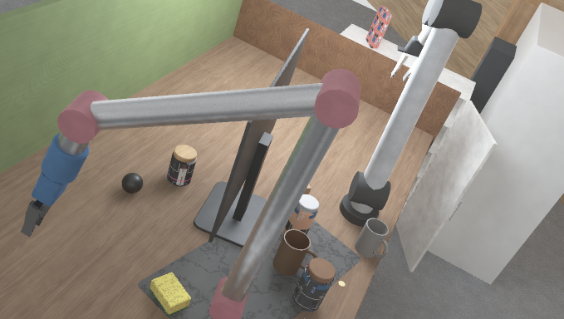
dist the ball near (132, 183) to the jar near (182, 165) (cm):
15
sensor-to-sponge near (169, 293) distance (cm):
129
the monitor near (244, 172) depth value (cm):
139
depth to the jar near (182, 165) (cm):
158
range the monitor near (244, 172) to the spot at (69, 110) (cm):
56
lens-to-ball near (132, 183) distance (cm):
151
the spot at (380, 50) distance to camera (cm):
272
point-to-point distance the sponge near (169, 293)–the spot at (199, 29) (cm):
118
